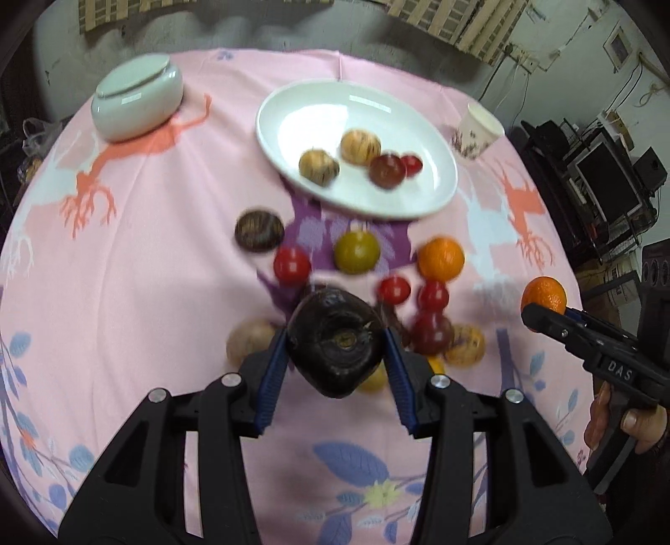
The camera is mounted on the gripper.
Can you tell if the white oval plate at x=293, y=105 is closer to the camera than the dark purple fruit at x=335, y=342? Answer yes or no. no
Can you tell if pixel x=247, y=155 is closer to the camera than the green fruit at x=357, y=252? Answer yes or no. no
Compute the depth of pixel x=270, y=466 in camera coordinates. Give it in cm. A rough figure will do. Close to 15 cm.
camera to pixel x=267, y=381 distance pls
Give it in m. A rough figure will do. It's roughly 0.08 m from the lens.
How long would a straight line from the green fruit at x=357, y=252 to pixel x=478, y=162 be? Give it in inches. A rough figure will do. Close to 13 in.
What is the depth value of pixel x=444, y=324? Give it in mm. It's about 197 mm away.
